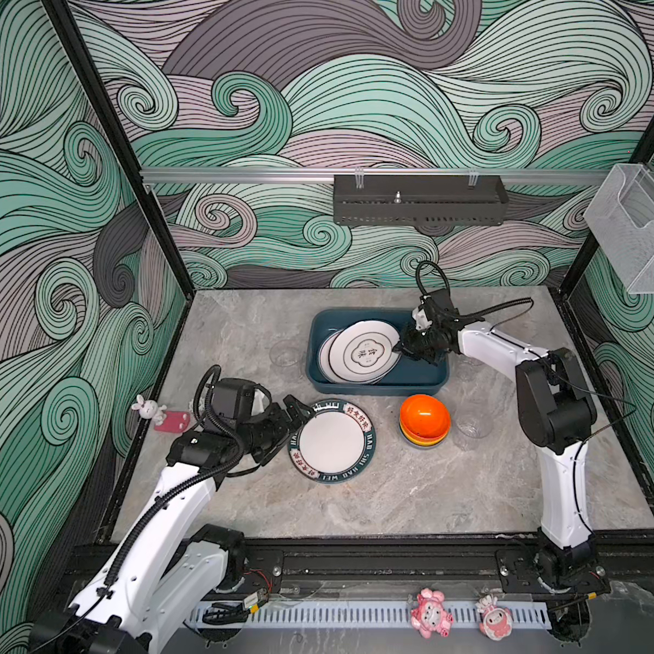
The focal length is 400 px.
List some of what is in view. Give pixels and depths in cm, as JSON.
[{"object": "orange top bowl", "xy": [423, 417], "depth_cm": 92.0}, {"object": "clear glass near bowls", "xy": [468, 429], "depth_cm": 94.1}, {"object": "clear glass", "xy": [288, 359], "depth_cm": 104.4}, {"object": "yellow middle bowl", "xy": [411, 438], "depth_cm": 86.9}]
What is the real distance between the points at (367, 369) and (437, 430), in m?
0.240
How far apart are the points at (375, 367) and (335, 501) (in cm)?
32.6
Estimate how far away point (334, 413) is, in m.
0.954
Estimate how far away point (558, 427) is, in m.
0.564
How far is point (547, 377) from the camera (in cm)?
61.5
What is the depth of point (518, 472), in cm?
88.0
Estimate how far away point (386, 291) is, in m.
1.257
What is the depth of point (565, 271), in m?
1.242
